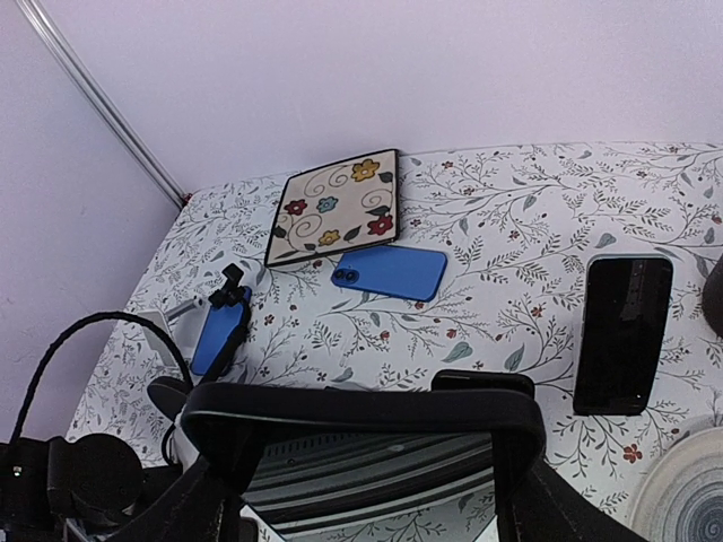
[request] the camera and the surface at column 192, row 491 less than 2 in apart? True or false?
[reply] False.
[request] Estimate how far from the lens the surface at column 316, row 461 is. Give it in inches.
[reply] Approximately 2.8 in.
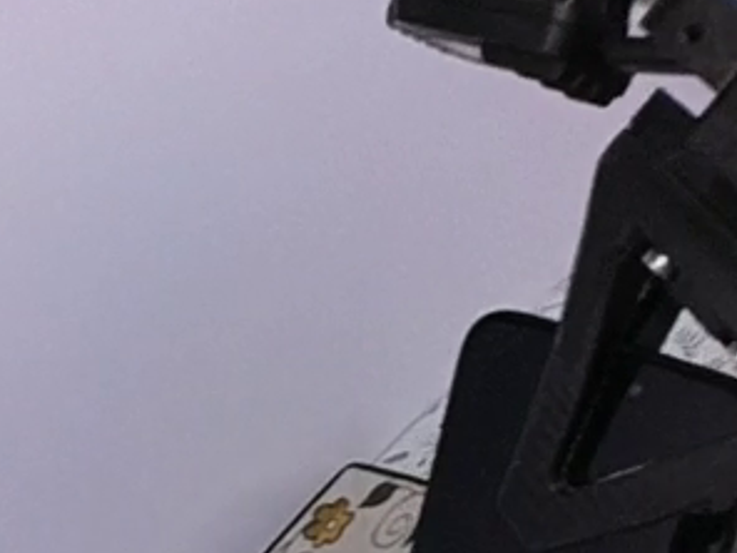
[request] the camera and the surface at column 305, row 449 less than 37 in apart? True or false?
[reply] True.
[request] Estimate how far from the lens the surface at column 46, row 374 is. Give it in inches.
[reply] Approximately 25.3 in.
